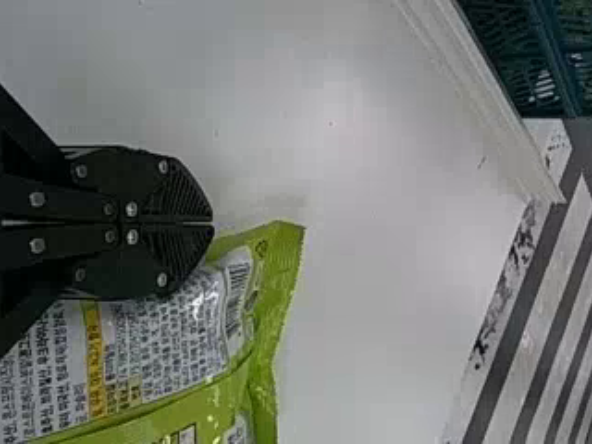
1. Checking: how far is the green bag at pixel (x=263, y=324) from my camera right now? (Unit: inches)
9.6 inches
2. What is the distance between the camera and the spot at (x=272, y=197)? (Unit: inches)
10.0 inches
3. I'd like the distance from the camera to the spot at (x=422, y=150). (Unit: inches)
13.2 inches
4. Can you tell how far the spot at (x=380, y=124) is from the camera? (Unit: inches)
11.7 inches
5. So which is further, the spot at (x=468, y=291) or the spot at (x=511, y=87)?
The spot at (x=468, y=291)
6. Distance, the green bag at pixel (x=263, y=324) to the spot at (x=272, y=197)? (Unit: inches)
3.1 inches
